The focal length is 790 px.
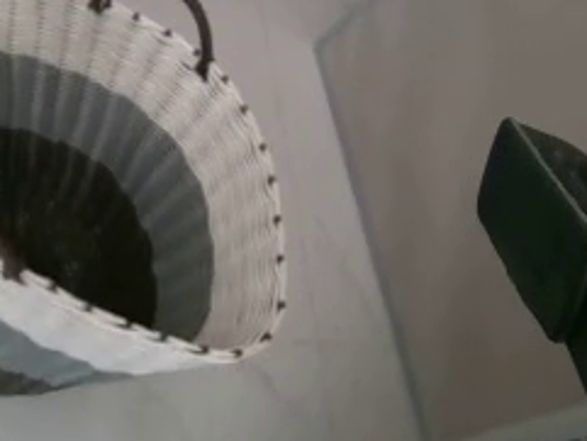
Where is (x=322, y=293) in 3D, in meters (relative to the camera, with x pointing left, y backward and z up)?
(-0.041, -1.324, -0.117)

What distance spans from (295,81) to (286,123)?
0.104m

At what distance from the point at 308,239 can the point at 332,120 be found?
27.0 cm

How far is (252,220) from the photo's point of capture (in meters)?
0.828

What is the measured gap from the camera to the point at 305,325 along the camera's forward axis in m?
1.284

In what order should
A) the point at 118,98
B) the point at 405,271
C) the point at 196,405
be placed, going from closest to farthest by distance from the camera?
the point at 118,98 → the point at 196,405 → the point at 405,271

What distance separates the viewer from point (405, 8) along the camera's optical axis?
55.39 inches

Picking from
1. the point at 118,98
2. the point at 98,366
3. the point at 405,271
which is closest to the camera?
the point at 98,366

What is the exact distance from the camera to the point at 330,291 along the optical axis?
133.2cm

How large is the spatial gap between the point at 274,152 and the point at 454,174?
306 millimetres

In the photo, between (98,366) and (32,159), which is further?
(32,159)

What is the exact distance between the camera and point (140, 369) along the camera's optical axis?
77.0 centimetres

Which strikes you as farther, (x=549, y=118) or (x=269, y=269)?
(x=549, y=118)

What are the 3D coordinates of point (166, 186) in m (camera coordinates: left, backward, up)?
(0.158, -0.964, 0.042)

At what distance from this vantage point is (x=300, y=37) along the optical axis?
5.128 feet

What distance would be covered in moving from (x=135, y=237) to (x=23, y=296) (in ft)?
1.204

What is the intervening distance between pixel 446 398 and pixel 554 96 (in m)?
0.466

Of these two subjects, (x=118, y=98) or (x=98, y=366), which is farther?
(x=118, y=98)

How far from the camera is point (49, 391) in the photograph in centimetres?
104.6

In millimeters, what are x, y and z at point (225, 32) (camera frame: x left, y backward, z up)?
(130, -1479, 355)

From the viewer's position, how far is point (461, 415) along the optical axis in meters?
1.238

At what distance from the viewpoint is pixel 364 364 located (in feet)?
4.276

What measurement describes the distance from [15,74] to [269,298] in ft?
1.388
